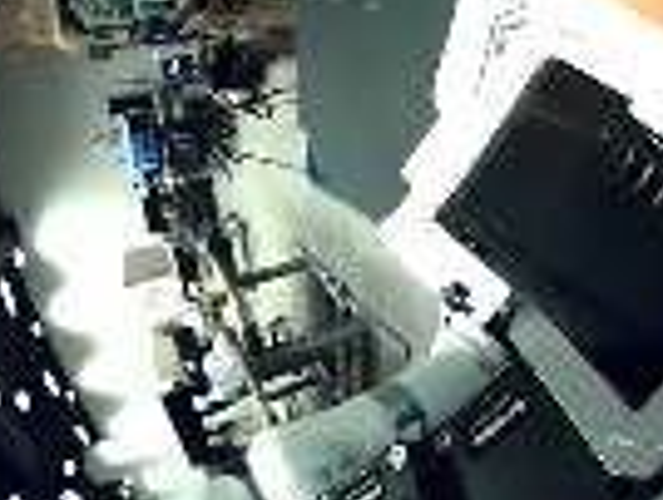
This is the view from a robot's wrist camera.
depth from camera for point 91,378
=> ~20.6ft.
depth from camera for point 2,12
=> ~4.3ft.
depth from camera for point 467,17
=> ~0.9ft.
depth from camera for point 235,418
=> ~5.8ft.
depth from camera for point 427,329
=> ~6.1ft.
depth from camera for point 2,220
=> ~15.9ft.
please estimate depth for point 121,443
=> ~21.9ft.
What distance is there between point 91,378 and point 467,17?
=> ~26.3ft.
